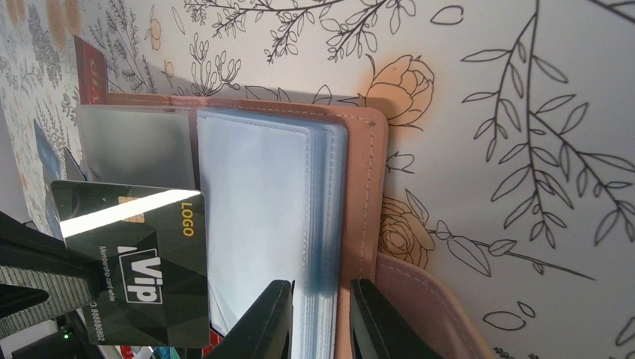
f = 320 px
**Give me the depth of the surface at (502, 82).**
Depth: 6.5 cm.

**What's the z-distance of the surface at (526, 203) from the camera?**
Approximately 6.7 cm.

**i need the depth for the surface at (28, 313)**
It's 12.6 cm away.

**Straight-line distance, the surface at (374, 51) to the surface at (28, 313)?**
They're about 16.0 cm apart.

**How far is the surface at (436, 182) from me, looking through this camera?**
About 7.9 cm.

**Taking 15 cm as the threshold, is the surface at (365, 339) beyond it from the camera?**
no

